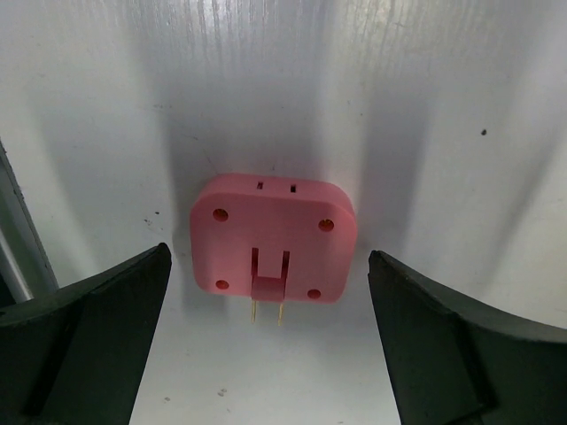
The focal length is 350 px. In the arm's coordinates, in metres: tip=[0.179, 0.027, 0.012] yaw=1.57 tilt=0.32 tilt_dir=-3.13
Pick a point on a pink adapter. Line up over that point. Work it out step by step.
Pink adapter: pixel (275, 238)
Going straight down, the gripper lands at: (268, 255)
Error right in the picture ≈ 0.003 m
Error up in the picture ≈ 0.016 m
Picture right, in the arm's axes = (cos(yaw), sin(yaw)) = (cos(1.57), sin(1.57)) = (0.001, 1.000)
Picture up, in the arm's axes = (-sin(yaw), cos(yaw)) = (-1.000, 0.001)
Move = error right × picture right + error up × picture up = 0.003 × (0.001, 1.000) + 0.016 × (-1.000, 0.001) = (-0.016, 0.003) m
Target = tip + move = (0.179, 0.027) + (-0.016, 0.003) = (0.163, 0.030) m
Length of the move = √((-0.016)² + 0.003²) = 0.016 m
Lined up before moving (within 0.02 m)? 0.016 < 0.02, so yes
